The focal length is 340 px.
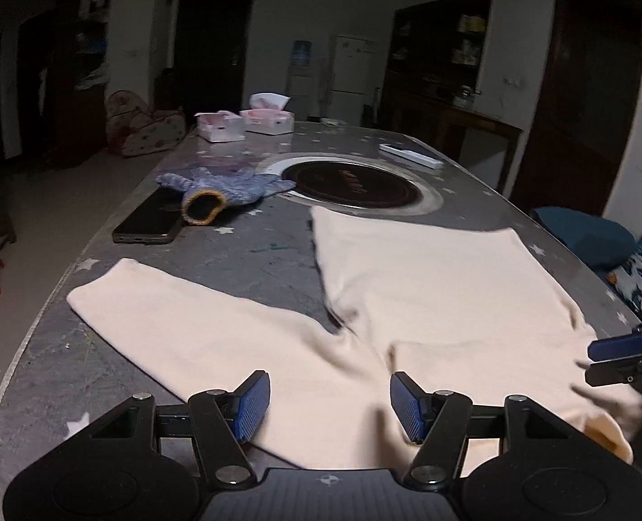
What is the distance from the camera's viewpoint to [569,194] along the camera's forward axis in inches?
70.38

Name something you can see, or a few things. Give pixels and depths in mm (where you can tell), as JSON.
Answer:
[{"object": "round inset hotplate", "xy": [352, 187], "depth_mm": 527}, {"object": "dark phone", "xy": [153, 219], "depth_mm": 343}, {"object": "grey star-patterned table", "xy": [257, 259], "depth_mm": 307}, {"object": "white remote", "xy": [410, 155], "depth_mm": 728}, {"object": "blue knitted glove", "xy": [225, 189]}]

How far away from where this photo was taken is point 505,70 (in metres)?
2.199

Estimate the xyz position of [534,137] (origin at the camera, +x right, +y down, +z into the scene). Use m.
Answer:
(1.572, -0.968, 2.023)

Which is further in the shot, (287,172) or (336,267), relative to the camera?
(287,172)

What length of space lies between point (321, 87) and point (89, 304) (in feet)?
15.909

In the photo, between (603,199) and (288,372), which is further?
(603,199)

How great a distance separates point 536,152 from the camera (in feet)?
6.697

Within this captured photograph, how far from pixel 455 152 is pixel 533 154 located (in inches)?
41.17

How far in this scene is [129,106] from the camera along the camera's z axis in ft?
10.505

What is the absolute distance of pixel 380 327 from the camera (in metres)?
0.232

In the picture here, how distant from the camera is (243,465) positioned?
0.196 feet

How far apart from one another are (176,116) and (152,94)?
89.1 cm

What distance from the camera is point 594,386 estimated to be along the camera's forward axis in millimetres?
174

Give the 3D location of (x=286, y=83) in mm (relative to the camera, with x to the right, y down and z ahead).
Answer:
(-504, -2540, 4303)

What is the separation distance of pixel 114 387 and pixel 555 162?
2.601 m

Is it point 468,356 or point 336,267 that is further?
point 336,267

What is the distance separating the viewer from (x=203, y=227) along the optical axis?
1.154 ft
